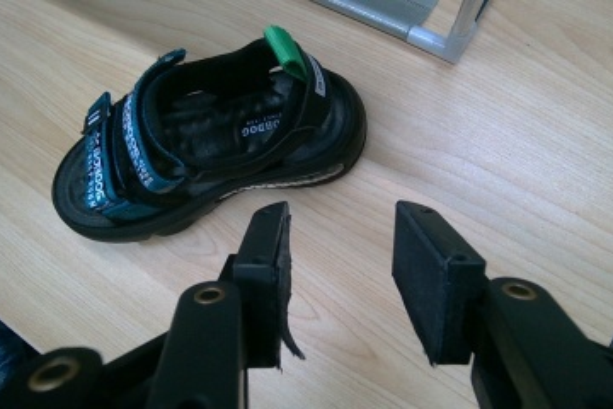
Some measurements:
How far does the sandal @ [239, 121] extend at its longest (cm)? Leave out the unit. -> 18
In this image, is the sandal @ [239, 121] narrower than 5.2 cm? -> no
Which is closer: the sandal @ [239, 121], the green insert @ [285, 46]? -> green insert
